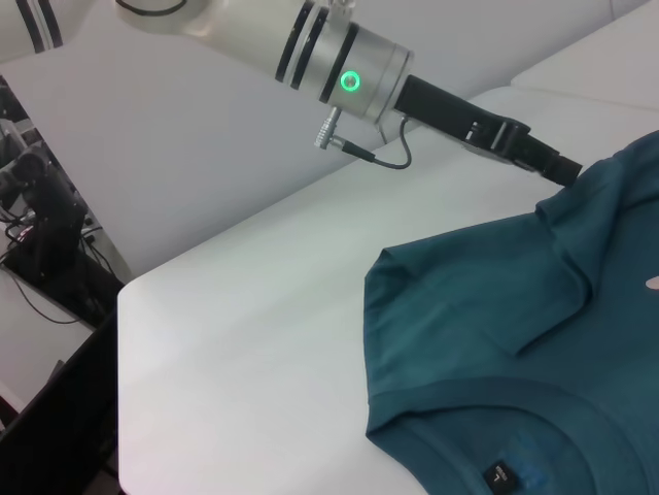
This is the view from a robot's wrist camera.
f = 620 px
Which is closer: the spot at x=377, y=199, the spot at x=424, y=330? The spot at x=424, y=330 is nearer.
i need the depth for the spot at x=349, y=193 It's about 81.6 centimeters away.
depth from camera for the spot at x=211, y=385 That's 54.9 centimeters.
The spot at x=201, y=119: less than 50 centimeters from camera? No
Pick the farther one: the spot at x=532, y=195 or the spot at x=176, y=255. That would be the spot at x=176, y=255.
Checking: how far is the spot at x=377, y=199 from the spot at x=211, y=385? It comes to 31.8 centimeters.
